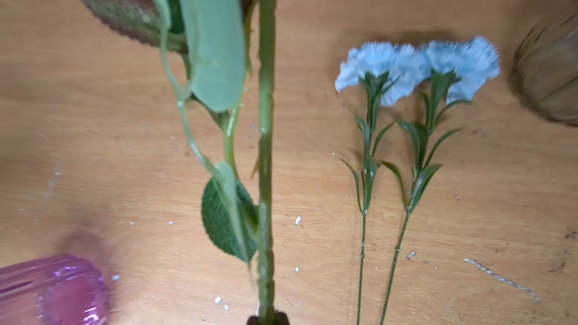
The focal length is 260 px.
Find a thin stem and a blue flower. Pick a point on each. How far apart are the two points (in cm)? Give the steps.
Thin stem: pixel (362, 212), depth: about 24.6 cm
Blue flower: pixel (377, 57), depth: about 22.7 cm
Difference in the image plane: about 13.1 cm
Depth difference = 24.6 - 22.7 = 1.9 cm
Total distance = sqrt(difference in the image plane^2 + depth difference^2) = sqrt(13.1^2 + 1.9^2) = 13.2 cm
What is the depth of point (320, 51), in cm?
28.4
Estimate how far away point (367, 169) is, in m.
0.249
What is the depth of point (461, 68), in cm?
21.7
